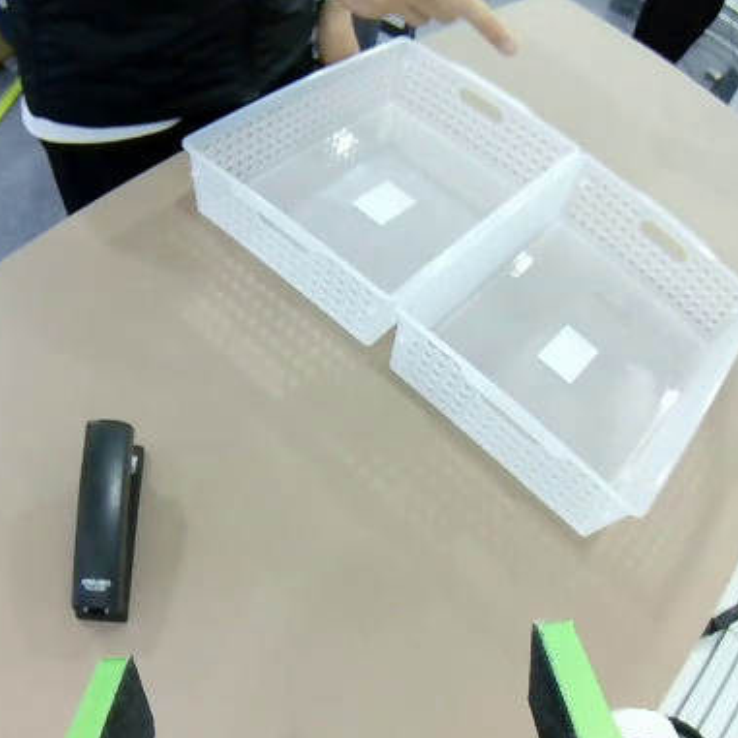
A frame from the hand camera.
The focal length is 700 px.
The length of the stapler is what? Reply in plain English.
Tip to tip, the stapler measures about 11.8 cm.
